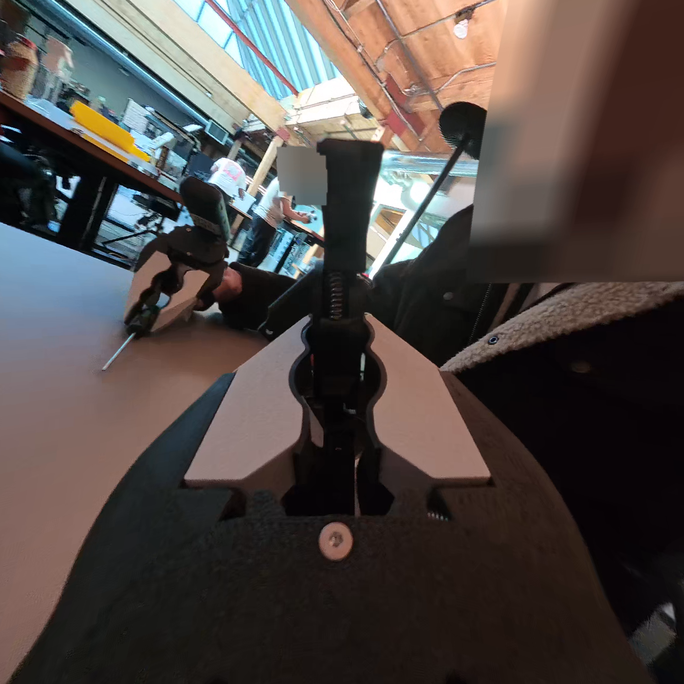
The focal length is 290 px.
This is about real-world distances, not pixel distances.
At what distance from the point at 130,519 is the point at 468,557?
6.3 cm

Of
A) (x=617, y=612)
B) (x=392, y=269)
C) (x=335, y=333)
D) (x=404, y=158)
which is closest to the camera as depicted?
(x=335, y=333)

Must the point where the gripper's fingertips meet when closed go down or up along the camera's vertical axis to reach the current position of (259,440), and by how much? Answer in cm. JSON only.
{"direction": "down", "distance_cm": 3.9}

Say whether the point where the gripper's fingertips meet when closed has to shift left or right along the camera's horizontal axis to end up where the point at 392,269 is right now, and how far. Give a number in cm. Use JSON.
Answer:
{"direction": "right", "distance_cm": 10.0}

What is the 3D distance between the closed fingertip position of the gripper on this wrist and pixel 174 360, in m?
0.250

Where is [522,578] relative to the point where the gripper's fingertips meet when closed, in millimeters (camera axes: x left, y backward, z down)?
(-29, 107, 52)

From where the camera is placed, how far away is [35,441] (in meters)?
0.171

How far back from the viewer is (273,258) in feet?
15.481

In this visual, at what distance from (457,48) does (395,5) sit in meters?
0.796

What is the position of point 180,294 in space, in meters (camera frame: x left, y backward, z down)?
(0.197, -0.351, -0.058)

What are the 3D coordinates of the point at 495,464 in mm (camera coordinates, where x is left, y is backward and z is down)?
(-36, -67, 28)

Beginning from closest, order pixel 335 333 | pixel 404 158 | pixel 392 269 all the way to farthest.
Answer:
1. pixel 335 333
2. pixel 392 269
3. pixel 404 158

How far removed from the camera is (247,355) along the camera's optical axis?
1.419 ft

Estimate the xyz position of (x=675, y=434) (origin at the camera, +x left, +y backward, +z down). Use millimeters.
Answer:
(-276, -238, 76)

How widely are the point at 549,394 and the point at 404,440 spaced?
300 mm

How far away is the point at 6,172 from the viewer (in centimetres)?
126.7

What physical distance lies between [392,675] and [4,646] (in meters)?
0.163

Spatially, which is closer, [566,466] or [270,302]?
[566,466]

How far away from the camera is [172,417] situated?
246mm

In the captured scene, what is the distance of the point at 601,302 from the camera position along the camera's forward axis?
27.8 centimetres

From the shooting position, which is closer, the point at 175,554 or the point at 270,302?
the point at 175,554

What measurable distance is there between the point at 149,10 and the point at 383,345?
8003 mm

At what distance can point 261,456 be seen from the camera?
0.222ft

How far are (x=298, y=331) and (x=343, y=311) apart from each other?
20 mm

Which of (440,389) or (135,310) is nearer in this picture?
(440,389)

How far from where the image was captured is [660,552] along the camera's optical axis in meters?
0.262

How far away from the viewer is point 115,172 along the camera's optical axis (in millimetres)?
1173
